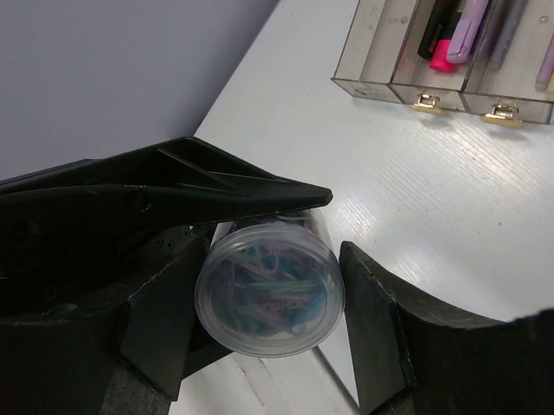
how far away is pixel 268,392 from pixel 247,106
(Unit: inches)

About 18.8 inches, straight-line.

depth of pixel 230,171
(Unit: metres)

0.162 metres from the camera.

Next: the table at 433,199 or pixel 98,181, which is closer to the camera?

That would be pixel 98,181.

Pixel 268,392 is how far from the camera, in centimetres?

Pixel 268,392 sits about 52.3 centimetres away.

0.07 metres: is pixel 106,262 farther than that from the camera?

yep

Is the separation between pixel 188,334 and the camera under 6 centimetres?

nope

